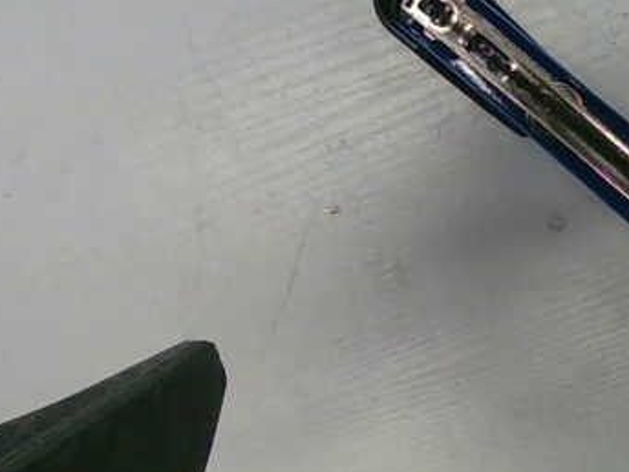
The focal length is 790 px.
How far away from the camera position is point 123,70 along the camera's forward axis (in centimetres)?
28.8

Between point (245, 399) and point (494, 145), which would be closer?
point (494, 145)

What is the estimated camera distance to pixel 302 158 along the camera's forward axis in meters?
0.28

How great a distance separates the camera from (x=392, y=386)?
286mm

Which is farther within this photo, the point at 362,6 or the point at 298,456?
the point at 298,456

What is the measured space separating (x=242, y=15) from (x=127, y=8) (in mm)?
39

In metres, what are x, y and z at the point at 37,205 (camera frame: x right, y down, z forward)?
(-0.094, -0.010, 0.303)

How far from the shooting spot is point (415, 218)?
0.901ft

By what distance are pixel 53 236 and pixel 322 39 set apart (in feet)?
0.39

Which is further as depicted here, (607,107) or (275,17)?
(275,17)

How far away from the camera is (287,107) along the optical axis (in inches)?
10.95

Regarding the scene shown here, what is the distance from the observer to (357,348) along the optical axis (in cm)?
28.7

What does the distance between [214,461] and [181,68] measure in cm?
14.3

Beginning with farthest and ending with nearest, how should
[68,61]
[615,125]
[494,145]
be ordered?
[68,61] > [494,145] > [615,125]

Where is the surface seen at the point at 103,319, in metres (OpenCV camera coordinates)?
(-0.074, 0.030, 0.305)

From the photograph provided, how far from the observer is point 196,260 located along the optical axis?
29.4cm

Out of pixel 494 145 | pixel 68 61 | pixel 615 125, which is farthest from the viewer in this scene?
pixel 68 61

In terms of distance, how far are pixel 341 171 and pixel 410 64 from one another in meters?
0.04

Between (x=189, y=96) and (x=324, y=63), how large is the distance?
0.05m

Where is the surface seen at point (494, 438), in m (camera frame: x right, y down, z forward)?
(0.066, 0.074, 0.282)

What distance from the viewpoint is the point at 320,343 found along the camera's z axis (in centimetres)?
28.9

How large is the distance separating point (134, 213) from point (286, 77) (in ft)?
0.24

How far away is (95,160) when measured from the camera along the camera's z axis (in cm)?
29.6
